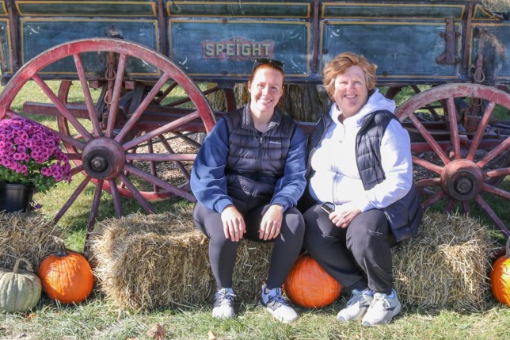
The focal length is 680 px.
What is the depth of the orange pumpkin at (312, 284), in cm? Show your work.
Edge pixels: (294, 264), (334, 302)
Real span: about 27.1 cm
Span in pixels = sqrt((334 - 294)^2 + (302 - 264)^2) = 55 px
Distance from the camera = focal length * real span / span in pixels = 680 * 27.1 / 55 = 335.1 cm
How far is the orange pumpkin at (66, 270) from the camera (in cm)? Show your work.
Edge pixels: (62, 244), (63, 303)
Real span: about 29.3 cm
Span in pixels = sqrt((63 - 62)^2 + (303 - 244)^2) = 59 px
Distance from the camera = focal length * real span / span in pixels = 680 * 29.3 / 59 = 337.7 cm
